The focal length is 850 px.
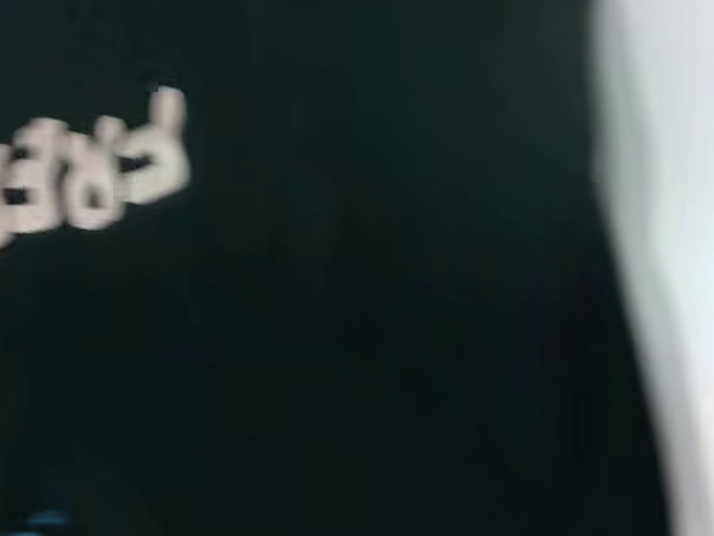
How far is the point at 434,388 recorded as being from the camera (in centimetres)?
27.4

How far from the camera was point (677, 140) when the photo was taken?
9.70 inches

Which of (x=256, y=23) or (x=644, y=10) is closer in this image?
(x=644, y=10)

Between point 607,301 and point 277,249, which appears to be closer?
point 607,301

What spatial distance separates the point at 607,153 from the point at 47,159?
0.873 feet

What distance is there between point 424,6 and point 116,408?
0.199 m

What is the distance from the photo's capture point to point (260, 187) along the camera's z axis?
32.7cm

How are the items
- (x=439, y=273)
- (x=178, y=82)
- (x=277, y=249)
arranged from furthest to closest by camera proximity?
(x=178, y=82) → (x=277, y=249) → (x=439, y=273)

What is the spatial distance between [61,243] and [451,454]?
0.703ft

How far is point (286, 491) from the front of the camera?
29.9 centimetres

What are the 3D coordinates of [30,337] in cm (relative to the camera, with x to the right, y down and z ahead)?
(-14.8, 3.1, 38.9)

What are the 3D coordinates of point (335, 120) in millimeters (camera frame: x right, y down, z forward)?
(-8, -54, 312)

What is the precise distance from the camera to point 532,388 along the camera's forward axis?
0.257 meters

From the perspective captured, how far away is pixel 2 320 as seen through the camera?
40.3cm

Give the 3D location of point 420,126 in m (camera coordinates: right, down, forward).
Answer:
(0.022, -0.048, 0.291)

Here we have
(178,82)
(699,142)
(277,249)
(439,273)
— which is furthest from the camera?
(178,82)

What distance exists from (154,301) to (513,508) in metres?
0.169

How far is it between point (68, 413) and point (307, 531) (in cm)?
13.2

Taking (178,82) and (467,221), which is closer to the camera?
(467,221)

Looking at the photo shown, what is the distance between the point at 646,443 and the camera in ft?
0.787

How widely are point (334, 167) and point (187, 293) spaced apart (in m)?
0.081

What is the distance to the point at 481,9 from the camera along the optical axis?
285 mm

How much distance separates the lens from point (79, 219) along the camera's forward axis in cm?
38.4
